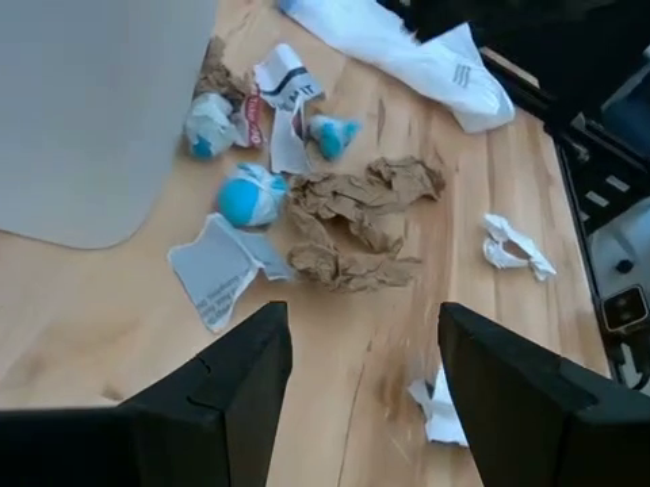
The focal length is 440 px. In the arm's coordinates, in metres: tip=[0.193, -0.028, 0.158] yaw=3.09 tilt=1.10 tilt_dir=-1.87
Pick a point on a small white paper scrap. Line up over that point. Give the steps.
Small white paper scrap: at (217, 263)
Spot straight below the gripper: (205, 473)
Offset right in the image ≈ -0.019 m (measured parallel to the ground, though from here the point appears right of the landing spot)
Offset up in the image ≈ 0.120 m
Image right, in the arm's axes = (cos(yaw), sin(yaw)) = (cos(3.09), sin(3.09)) = (-0.999, 0.052)
Image up, in the arm's axes = (-sin(yaw), cos(yaw)) = (-0.052, -0.999)
Move = offset right × image right + offset up × image up = -0.019 × (-0.999, 0.052) + 0.120 × (-0.052, -0.999) = (0.013, -0.121) m
Target = tip + move = (0.193, -0.028) + (0.013, -0.121) = (0.206, -0.149) m
Distance to move = √(0.013² + (-0.121)²) = 0.122 m
Lined up already (within 0.02 m)? 0.122 ≥ 0.02, so no
